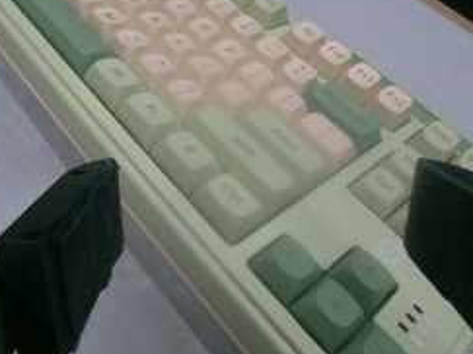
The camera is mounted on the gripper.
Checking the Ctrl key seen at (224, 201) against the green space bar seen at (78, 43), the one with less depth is the Ctrl key.
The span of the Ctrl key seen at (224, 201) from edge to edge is 22 millimeters.
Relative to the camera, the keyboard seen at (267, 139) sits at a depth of 167 millimeters.
